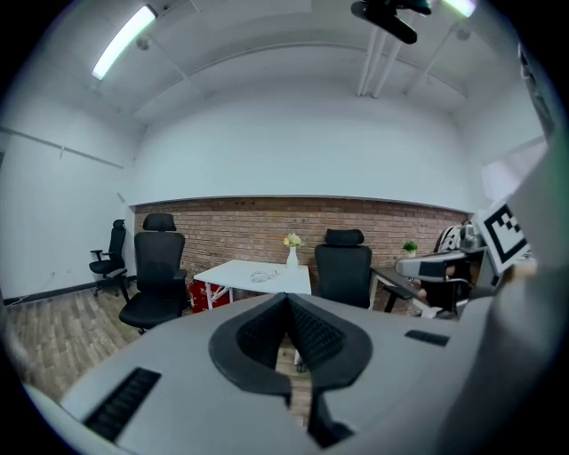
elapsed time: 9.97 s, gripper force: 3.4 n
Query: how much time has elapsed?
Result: 9.97 s
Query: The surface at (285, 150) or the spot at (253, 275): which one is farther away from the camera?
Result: The surface at (285, 150)
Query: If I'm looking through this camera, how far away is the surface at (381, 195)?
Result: Approx. 43.1 inches
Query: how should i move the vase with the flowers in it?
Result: grip it gently around the body and keep it upright so it doesn't tip or spill.
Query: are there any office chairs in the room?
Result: yes, there are
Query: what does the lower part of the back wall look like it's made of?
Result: it looks like it's made of brick.
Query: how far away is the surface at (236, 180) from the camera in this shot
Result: Approx. 51.0 inches
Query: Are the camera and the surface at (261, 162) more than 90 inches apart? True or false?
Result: False
